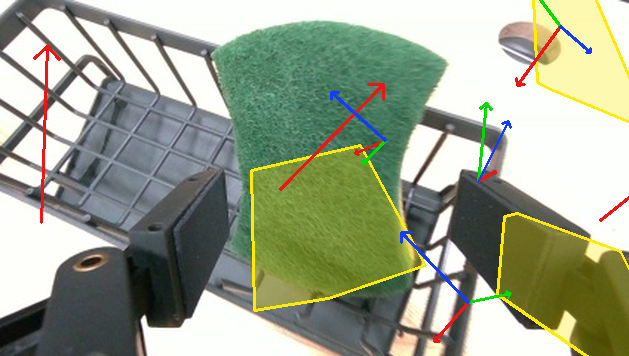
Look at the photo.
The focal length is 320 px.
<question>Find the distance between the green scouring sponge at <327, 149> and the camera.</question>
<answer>0.11 meters.</answer>
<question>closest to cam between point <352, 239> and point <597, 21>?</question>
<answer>Point <352, 239>.</answer>
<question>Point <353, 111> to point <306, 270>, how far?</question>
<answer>0.07 meters.</answer>
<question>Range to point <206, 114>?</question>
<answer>0.20 meters.</answer>
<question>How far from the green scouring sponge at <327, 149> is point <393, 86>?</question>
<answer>0.03 meters.</answer>
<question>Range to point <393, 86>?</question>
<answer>0.10 meters.</answer>
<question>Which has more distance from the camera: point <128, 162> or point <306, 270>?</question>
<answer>Point <128, 162>.</answer>
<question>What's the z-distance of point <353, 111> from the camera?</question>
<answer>0.10 meters.</answer>
